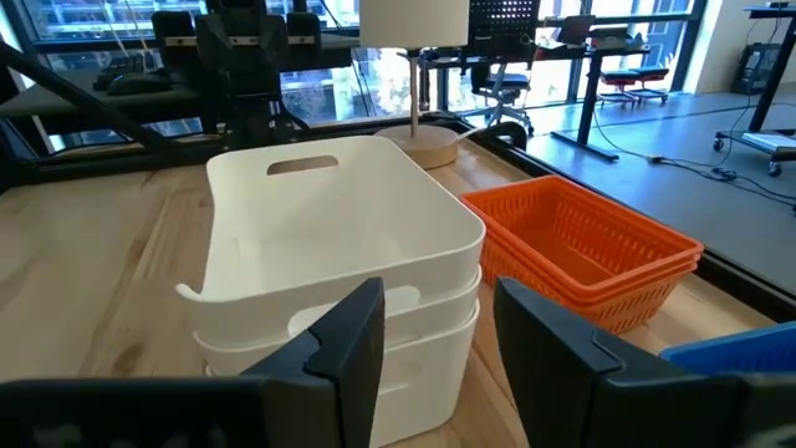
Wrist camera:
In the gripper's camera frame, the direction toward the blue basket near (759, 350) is down.
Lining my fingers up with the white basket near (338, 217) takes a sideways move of 7 cm to the left.
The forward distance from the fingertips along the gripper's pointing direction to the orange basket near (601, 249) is 23 cm.
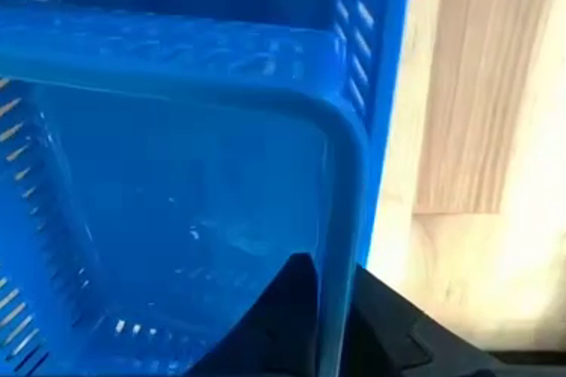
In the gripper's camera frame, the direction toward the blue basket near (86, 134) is up.
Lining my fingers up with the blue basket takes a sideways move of 8 cm to the left.
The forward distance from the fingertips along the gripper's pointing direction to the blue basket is 7 cm.
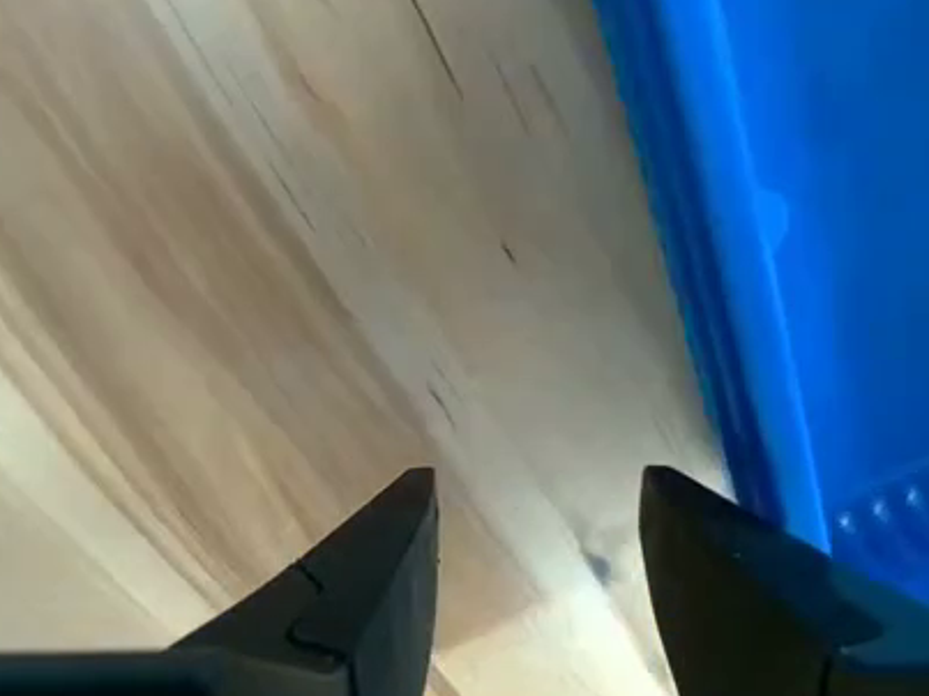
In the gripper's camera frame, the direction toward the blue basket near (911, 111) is up.
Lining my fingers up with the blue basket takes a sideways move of 7 cm to the right.
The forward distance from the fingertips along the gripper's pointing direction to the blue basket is 4 cm.
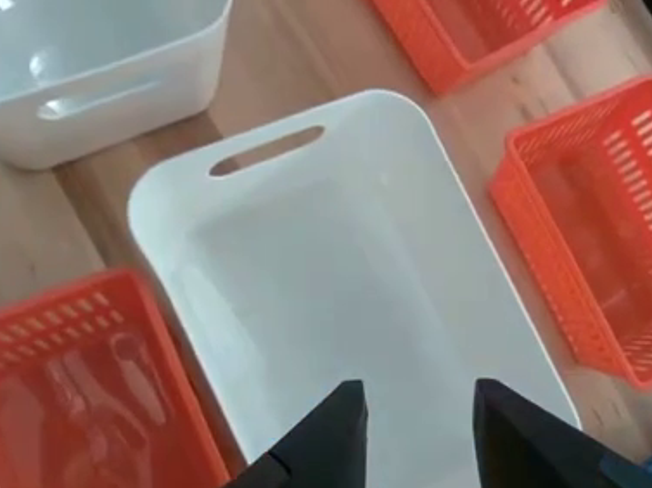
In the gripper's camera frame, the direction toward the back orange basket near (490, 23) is up.
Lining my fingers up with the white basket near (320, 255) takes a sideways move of 4 cm to the left.
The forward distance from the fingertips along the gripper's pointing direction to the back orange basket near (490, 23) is 31 cm.
